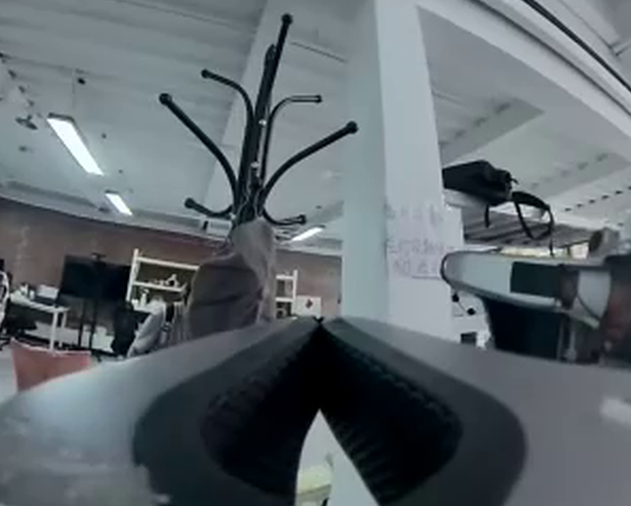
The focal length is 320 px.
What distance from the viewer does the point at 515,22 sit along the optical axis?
127.1 centimetres

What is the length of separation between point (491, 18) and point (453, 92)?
2.327ft

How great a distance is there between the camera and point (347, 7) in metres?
1.033

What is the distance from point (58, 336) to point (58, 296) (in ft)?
2.019

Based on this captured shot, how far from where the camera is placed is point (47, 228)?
396.6 cm

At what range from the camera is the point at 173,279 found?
464.2 centimetres

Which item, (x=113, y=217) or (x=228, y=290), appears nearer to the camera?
(x=228, y=290)

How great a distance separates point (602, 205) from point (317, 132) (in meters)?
4.390

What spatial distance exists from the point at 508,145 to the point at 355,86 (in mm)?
2369

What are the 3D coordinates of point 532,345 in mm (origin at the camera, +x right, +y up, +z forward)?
(155, -75, 219)

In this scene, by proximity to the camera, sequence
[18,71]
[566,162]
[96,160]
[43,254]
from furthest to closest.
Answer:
[43,254], [566,162], [96,160], [18,71]

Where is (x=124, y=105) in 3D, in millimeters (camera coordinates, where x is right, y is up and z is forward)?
(-1552, 1092, 2128)

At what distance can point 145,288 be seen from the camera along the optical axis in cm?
451.3

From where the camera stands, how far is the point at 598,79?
1631mm

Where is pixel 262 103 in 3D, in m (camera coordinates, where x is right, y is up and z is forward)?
(-0.106, 0.289, 0.573)

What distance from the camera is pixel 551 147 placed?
2.654 m

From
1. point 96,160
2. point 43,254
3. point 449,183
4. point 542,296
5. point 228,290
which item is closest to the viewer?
point 542,296

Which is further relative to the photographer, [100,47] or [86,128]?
[86,128]

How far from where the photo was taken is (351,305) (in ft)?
3.092

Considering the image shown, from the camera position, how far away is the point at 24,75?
170.0 centimetres

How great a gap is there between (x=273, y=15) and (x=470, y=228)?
1.232 metres

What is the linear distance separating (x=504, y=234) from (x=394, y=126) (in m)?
0.674

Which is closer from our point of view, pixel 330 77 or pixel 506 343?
pixel 506 343
